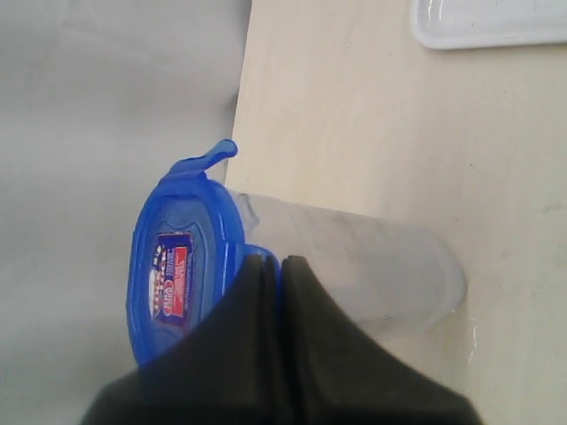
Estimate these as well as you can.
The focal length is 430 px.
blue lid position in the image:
[182, 266]
